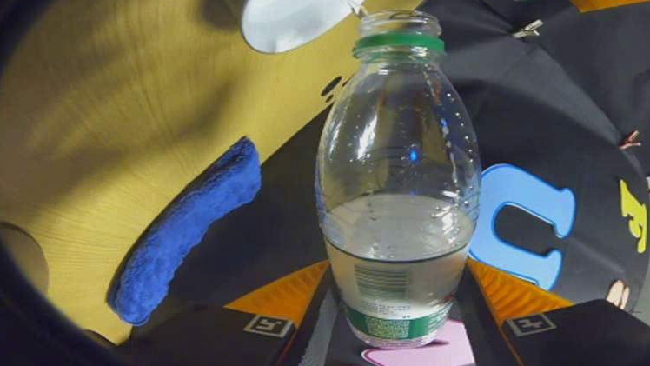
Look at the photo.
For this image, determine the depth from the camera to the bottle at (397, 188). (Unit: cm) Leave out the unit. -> 9.0
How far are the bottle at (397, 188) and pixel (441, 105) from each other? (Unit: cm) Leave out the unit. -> 3.5
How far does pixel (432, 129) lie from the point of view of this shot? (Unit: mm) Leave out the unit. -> 87
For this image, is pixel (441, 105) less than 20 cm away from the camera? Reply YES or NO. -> YES.
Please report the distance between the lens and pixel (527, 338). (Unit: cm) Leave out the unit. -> 5.6
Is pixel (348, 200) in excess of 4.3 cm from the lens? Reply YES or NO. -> YES.
